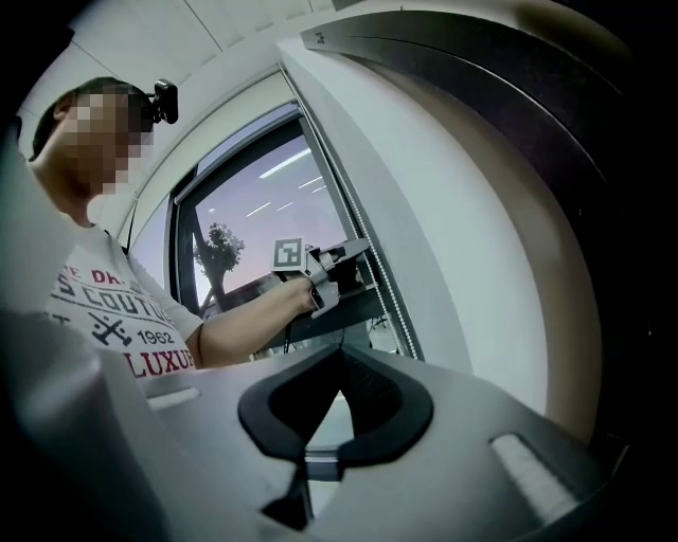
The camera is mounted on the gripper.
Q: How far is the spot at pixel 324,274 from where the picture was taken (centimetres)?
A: Approx. 27.3 centimetres.
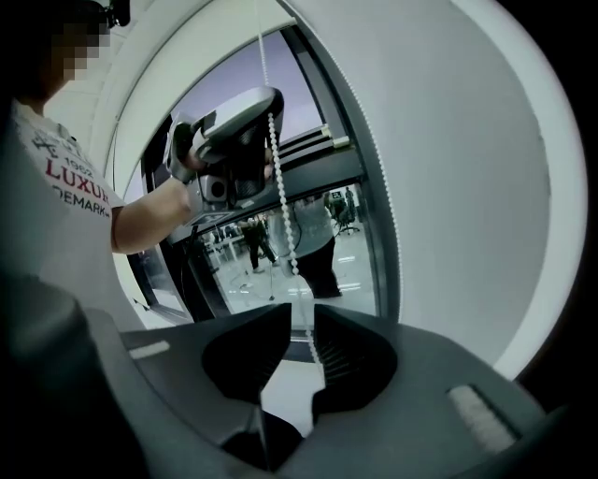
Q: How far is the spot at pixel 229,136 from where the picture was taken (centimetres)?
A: Approx. 11.5 centimetres.
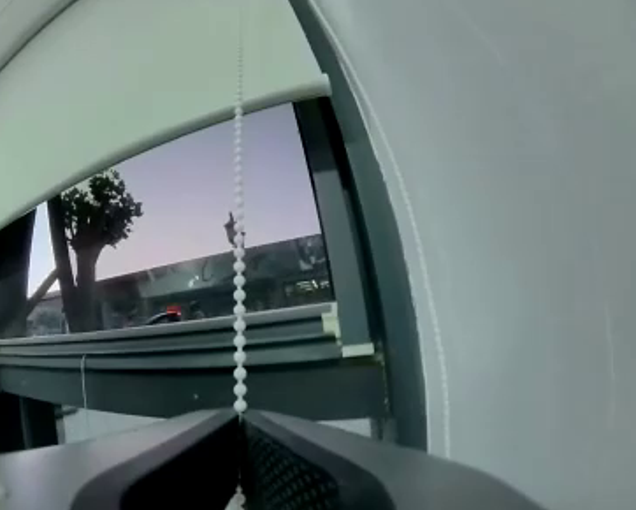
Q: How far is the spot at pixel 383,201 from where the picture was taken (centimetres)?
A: Approx. 28.2 centimetres.
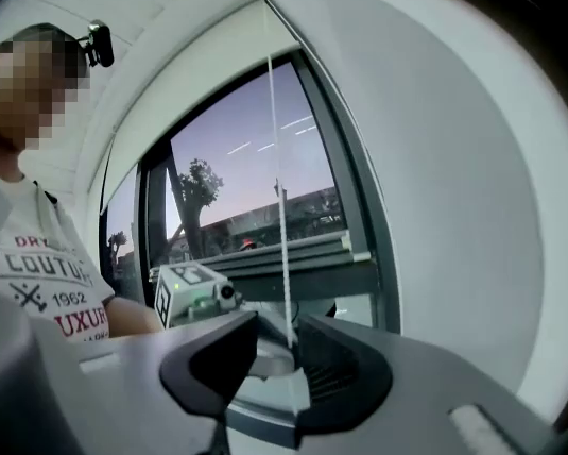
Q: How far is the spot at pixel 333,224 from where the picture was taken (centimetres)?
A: Approx. 33.1 centimetres.
